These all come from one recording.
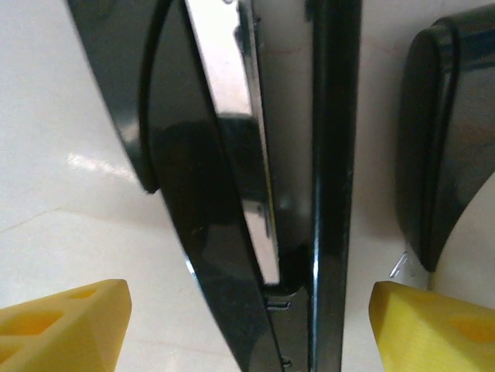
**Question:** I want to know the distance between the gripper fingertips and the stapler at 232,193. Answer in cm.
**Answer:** 3.9 centimeters

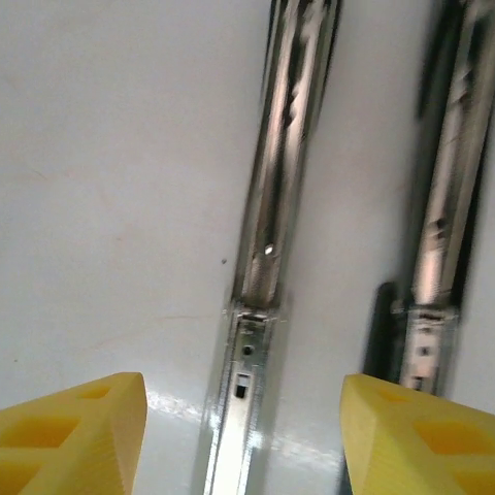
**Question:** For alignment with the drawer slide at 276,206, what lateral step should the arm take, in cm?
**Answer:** 1.3 centimeters to the right

